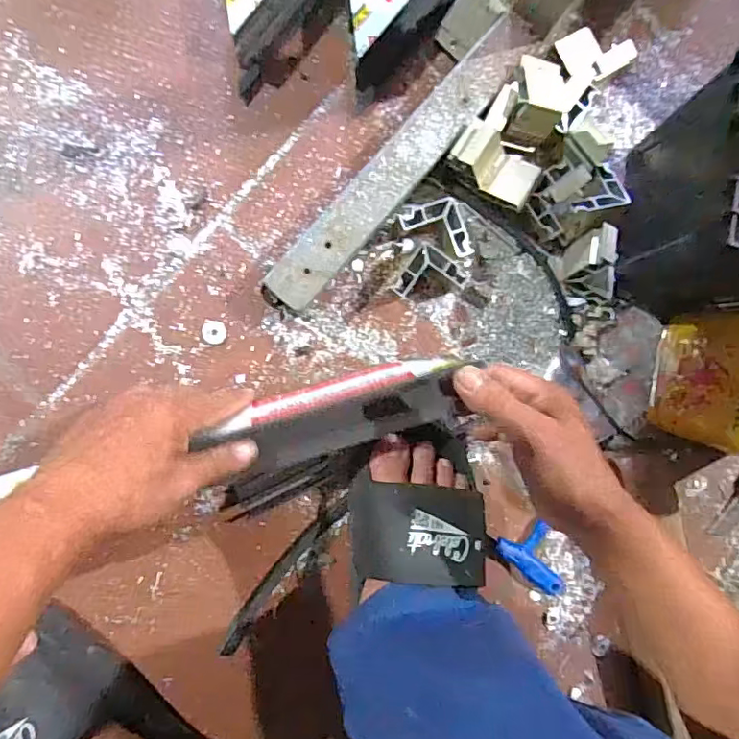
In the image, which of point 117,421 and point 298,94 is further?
point 298,94

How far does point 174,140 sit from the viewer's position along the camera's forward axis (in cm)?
47.1

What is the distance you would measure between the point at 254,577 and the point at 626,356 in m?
0.385

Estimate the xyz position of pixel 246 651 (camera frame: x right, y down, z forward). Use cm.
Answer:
(-10.6, 24.2, 47.9)

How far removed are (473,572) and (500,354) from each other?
7.35 inches

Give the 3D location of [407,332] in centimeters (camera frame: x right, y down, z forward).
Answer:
(3.4, -3.3, 49.2)

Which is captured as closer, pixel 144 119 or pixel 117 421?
pixel 117 421

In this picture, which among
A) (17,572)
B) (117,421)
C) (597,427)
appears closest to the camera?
(17,572)

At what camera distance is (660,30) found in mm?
514

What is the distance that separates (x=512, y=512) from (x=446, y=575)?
0.113 m

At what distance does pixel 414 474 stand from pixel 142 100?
1.258 feet

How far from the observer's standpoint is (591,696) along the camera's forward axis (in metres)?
0.508

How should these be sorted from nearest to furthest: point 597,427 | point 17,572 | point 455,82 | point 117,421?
point 17,572, point 117,421, point 455,82, point 597,427

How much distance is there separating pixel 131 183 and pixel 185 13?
151mm

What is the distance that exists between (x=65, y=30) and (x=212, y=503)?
0.407 meters

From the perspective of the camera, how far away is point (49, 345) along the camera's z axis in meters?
0.460

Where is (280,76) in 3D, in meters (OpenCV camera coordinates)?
(-0.076, -0.250, 0.477)

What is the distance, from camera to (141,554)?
467mm

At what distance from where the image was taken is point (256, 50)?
0.469 m

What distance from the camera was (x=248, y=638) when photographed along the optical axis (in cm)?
47.9

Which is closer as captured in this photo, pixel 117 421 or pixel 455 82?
pixel 117 421

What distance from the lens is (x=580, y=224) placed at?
0.462m

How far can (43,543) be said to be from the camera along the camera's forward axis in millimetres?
282
